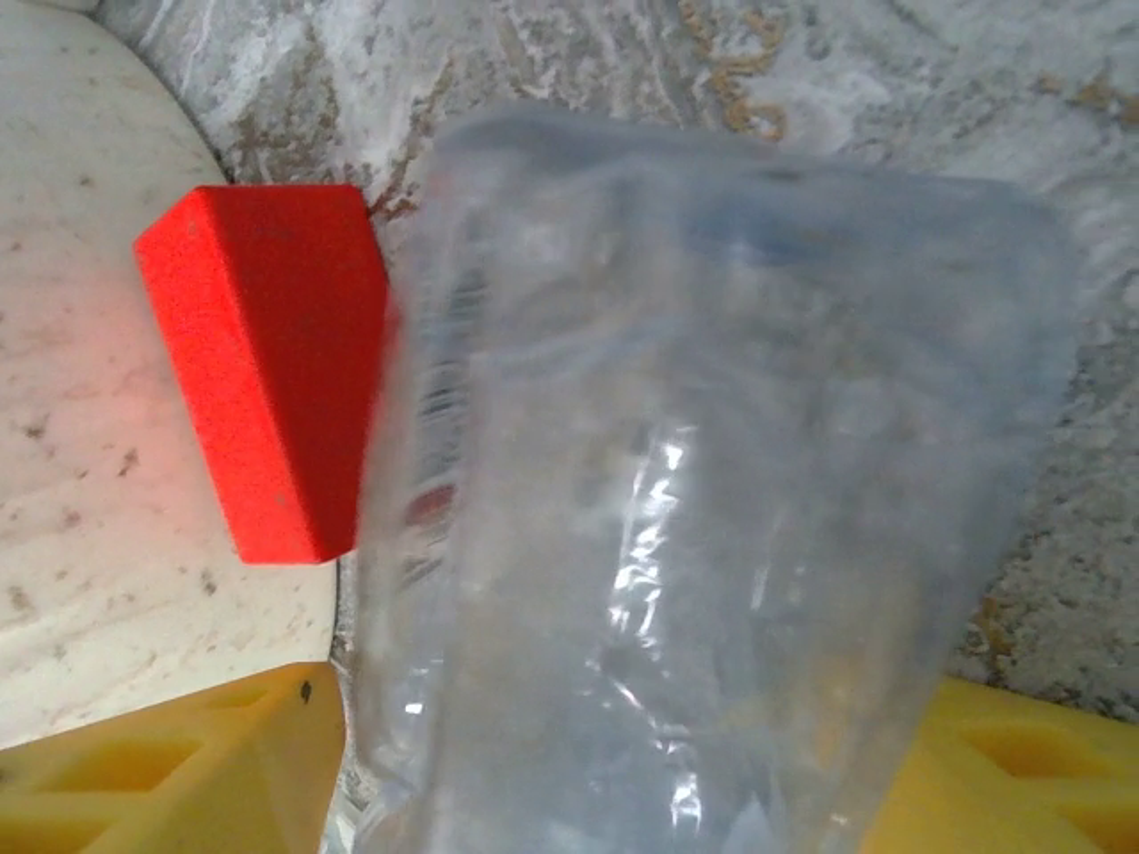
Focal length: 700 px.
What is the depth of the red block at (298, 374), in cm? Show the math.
Real span: about 5.7 cm
Edge pixels: (236, 188), (354, 540)
Apparent span = sqrt((354 - 236)^2 + (540 - 188)^2) = 371 px
Distance from the camera = focal length * real span / apparent span = 700 * 5.7 / 371 = 10.8 cm
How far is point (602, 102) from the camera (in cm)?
8.9
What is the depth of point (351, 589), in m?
0.162
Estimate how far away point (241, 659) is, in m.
0.145
